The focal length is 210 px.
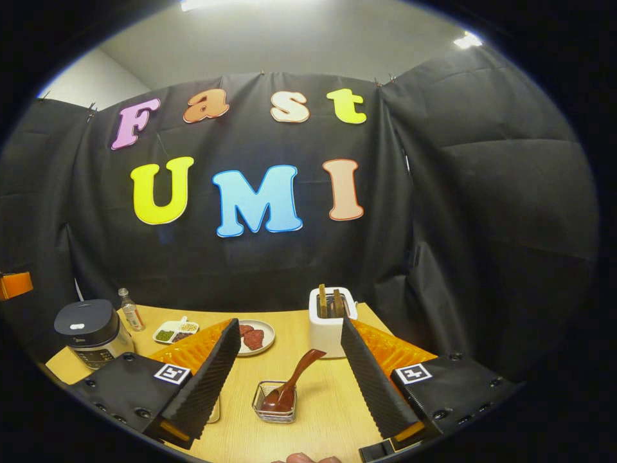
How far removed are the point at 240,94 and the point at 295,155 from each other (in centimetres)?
48.1

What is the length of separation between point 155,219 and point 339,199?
2.666ft

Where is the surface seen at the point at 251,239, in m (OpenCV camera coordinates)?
(-0.230, 0.037, 0.813)

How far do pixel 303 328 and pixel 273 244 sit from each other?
0.397 meters

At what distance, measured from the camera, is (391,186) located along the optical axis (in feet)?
3.018

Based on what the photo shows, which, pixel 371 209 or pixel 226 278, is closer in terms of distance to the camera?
pixel 226 278

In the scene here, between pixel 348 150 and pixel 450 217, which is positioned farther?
pixel 348 150

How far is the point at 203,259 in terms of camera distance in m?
0.770

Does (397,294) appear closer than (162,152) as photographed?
No

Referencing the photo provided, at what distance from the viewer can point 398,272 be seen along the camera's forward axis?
91.7 cm

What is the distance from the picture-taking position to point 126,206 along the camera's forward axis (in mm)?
659

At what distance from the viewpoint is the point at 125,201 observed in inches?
25.84

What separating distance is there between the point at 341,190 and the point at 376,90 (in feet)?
2.836

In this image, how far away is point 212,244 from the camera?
0.777 meters

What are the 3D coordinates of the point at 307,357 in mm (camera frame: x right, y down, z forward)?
(3, 245, 292)

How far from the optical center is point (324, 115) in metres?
0.876

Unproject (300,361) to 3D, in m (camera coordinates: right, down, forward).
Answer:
(-0.009, 0.254, 0.290)

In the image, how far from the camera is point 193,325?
583 mm

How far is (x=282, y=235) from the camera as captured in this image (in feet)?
2.759

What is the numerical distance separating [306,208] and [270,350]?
626 millimetres

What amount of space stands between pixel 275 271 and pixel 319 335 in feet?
1.457
